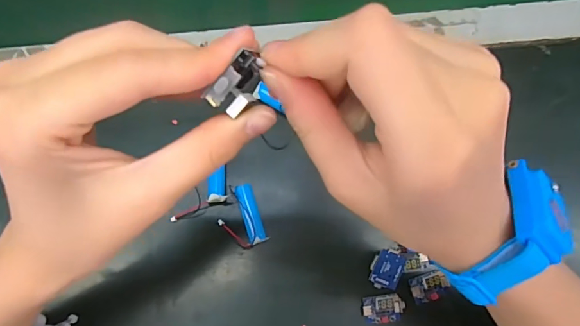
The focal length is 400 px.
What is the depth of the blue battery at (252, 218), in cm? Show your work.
Endpoints: (241, 184), (259, 243)
Real size: about 5.3 cm
Size in the image = sqrt((259 - 241)^2 + (243 - 184)^2) = 62 px
Depth = focal length * real size / size in the image = 400 * 5.3 / 62 = 34.2 cm
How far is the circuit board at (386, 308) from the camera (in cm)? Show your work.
Endpoints: (361, 307), (405, 307)
Real size: about 3.7 cm
Size in the image = 405 - 361 = 44 px
Depth = focal length * real size / size in the image = 400 * 3.7 / 44 = 33.6 cm
